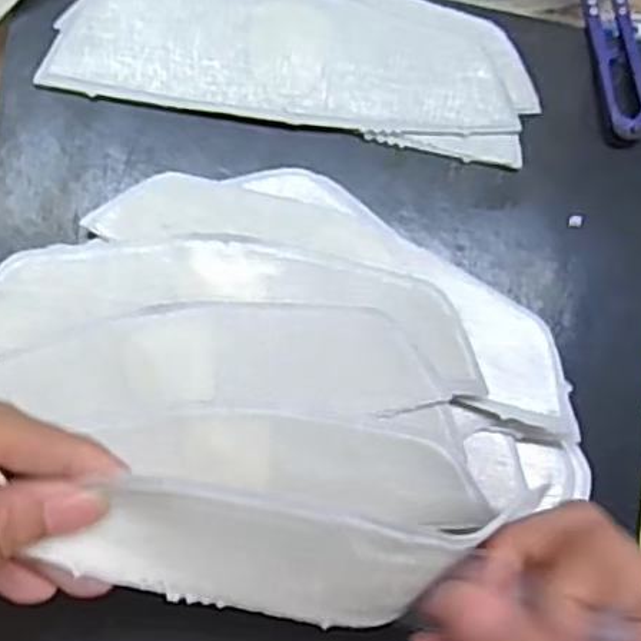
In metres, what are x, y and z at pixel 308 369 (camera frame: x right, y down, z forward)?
(-0.005, 0.019, 0.321)

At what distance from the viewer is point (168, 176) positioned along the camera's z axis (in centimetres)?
34.8

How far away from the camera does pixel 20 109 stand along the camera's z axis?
1.127 ft

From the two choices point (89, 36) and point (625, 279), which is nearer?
point (89, 36)

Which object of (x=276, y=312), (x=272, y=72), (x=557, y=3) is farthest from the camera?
(x=557, y=3)

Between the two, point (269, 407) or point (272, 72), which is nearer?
point (269, 407)

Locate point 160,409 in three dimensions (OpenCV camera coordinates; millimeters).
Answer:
(-61, 34, 317)

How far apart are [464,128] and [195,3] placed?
126mm

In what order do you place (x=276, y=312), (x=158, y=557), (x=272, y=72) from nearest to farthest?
(x=158, y=557), (x=276, y=312), (x=272, y=72)

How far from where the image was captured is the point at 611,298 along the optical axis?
378 millimetres

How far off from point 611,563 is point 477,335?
11.1 cm

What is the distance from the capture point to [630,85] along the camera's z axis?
1.263 feet

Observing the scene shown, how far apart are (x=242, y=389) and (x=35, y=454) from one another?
12.1 cm

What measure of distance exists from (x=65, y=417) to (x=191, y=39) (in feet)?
0.541

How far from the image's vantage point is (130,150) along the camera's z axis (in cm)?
35.2

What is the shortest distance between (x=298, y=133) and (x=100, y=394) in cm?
14.0

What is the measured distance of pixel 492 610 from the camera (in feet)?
0.800

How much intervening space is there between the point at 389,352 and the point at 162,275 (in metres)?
0.092

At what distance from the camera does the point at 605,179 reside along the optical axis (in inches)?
15.11

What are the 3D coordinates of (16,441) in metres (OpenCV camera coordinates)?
(-0.075, 0.030, 0.203)

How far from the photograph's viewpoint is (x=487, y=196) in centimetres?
37.6

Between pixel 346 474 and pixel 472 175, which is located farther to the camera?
pixel 472 175

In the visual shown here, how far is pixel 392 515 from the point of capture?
0.326 metres
